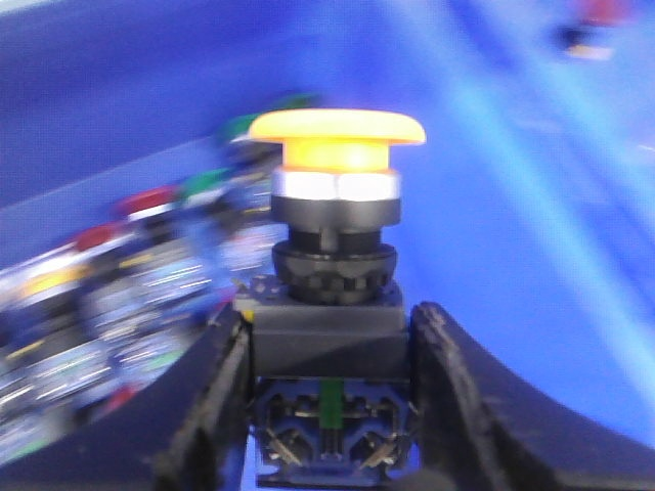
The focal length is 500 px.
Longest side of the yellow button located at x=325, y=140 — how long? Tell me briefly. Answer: Approximately 35 mm.
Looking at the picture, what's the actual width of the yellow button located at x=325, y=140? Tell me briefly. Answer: It measures about 13 mm.
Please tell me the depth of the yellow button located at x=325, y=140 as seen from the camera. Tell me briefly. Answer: 107 mm from the camera.
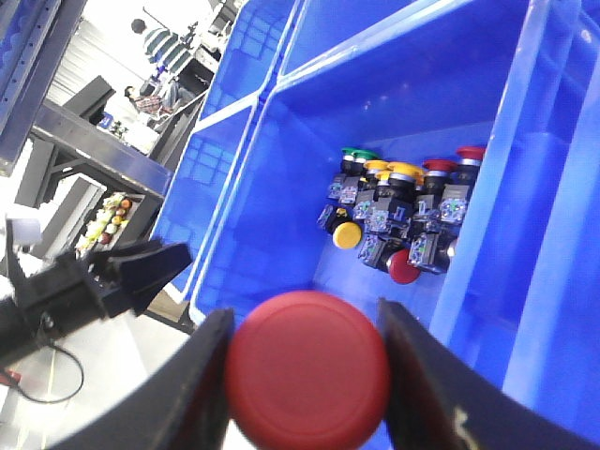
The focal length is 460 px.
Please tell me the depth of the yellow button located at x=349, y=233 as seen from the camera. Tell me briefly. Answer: 572 mm from the camera.
